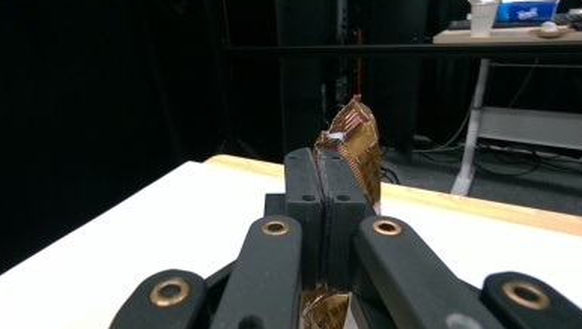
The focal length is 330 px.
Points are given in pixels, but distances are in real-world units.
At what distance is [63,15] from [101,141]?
40.8 cm

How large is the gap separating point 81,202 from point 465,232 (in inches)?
46.35

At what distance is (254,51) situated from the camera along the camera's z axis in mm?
1350

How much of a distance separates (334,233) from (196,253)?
36.3cm

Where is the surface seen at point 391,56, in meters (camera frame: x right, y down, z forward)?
(0.319, -0.344, 1.041)

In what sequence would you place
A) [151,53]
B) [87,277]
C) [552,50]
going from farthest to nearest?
[151,53] → [552,50] → [87,277]

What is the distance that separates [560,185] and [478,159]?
39.0cm

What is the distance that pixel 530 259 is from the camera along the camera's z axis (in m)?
0.347

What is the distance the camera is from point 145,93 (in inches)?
49.12

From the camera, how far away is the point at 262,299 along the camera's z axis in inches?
2.08

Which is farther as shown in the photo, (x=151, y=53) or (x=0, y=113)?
(x=151, y=53)

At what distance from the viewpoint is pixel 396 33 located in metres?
1.585

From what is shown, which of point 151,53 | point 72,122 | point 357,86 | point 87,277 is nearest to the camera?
point 87,277

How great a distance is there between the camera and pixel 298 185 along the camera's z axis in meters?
0.090

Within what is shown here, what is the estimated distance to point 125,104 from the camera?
1187 mm

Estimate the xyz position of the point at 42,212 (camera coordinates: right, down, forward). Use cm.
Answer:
(-78.4, 15.2, 100.7)

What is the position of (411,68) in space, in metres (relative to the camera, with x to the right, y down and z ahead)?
(0.573, -0.460, 1.569)

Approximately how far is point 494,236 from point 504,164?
68.20 inches

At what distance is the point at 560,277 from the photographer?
1.063 ft

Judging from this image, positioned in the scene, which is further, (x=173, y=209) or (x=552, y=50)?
(x=552, y=50)

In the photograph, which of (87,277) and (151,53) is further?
(151,53)

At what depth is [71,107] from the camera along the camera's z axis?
1025mm

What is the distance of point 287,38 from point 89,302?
1.288m
